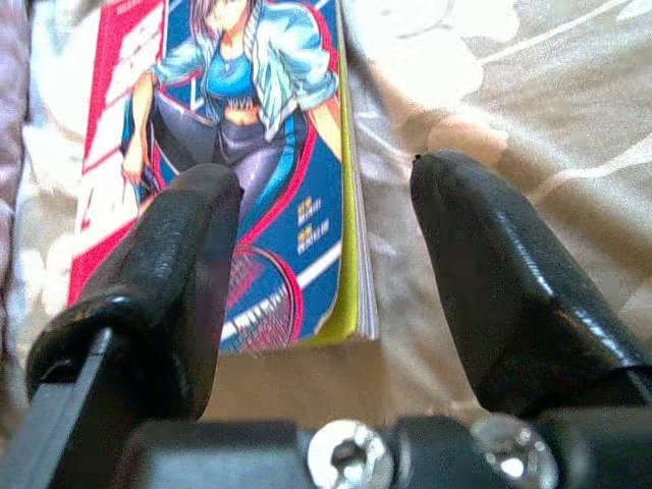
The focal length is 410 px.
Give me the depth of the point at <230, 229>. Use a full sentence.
The point at <230, 229> sits 10cm from the camera.
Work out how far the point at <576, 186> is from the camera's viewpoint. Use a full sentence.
The camera sees the point at <576, 186> at a depth of 12cm.
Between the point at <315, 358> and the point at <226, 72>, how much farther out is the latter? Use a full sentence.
Measured from the camera, the point at <226, 72> sits behind the point at <315, 358> by 3cm.
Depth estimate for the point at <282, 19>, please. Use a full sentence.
Measured from the camera, the point at <282, 19> is 17cm away.
